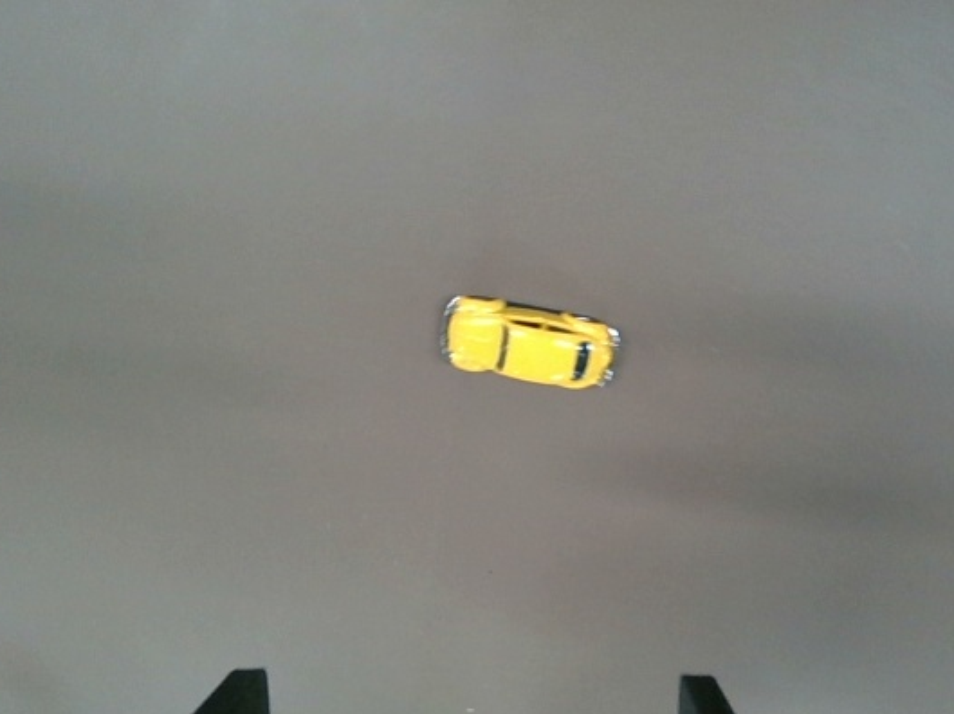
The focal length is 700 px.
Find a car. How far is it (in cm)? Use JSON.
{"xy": [529, 345], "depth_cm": 42.7}
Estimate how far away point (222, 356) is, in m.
0.475
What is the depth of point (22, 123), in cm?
42.0
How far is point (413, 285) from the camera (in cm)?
45.1
